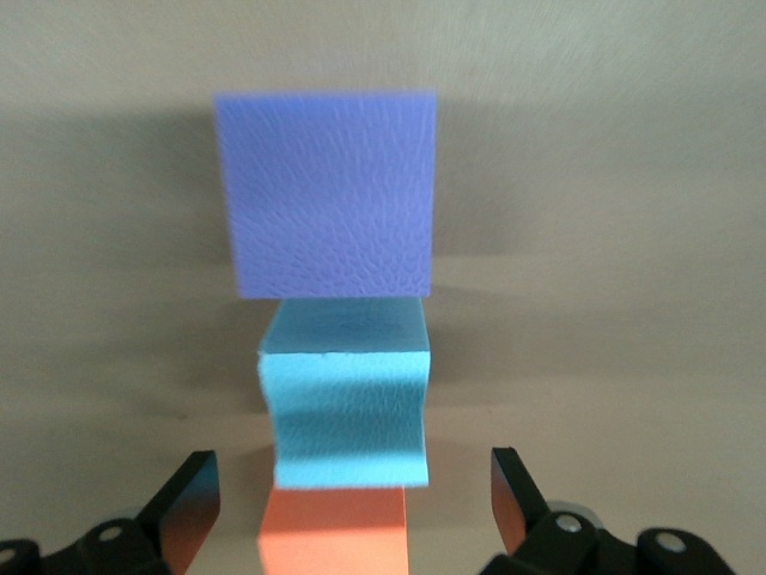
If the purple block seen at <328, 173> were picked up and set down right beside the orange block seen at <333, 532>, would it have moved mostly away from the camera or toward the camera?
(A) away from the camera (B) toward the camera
A
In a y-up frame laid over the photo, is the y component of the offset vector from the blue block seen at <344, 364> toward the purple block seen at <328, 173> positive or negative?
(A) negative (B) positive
B
